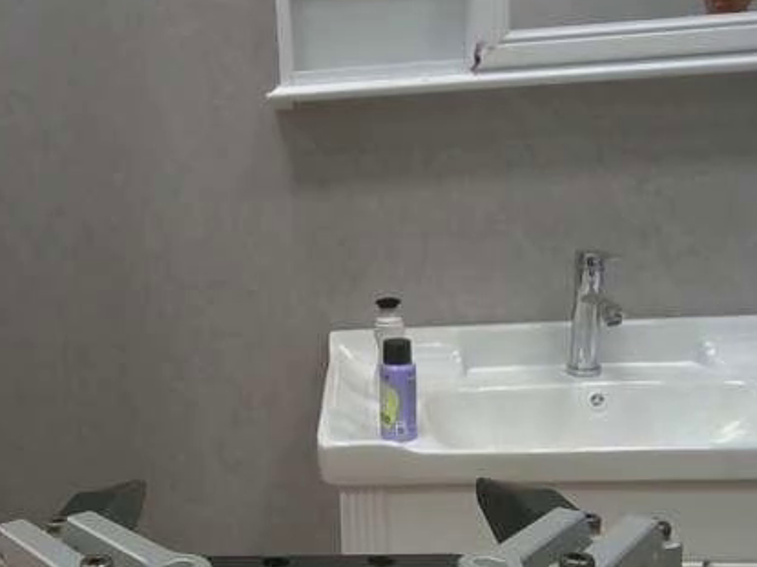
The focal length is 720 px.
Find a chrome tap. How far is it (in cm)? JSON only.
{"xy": [593, 310], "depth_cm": 107.3}
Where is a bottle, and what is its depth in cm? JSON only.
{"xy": [400, 374], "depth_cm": 84.9}
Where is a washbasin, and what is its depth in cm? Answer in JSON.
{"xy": [692, 400], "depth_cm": 104.5}
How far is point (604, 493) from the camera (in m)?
0.739
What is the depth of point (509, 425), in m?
1.070
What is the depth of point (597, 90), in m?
1.099
